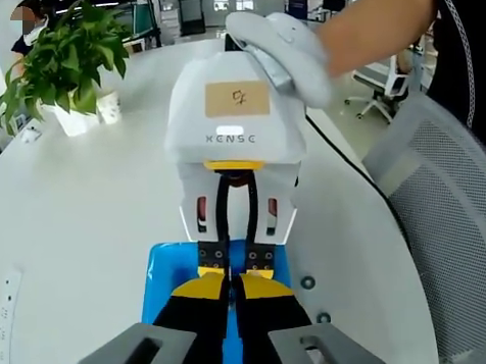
Which is closer to the camera if you compare the tan sticker at (234,99) and the potted plant?
That would be the tan sticker.

Roughly how long would you say the tan sticker at (234,99) is (inches)?
Estimated 1.0in.

What's the distance from my viewpoint to the blue container (inches)?
The camera is 7.9in from the blue container.

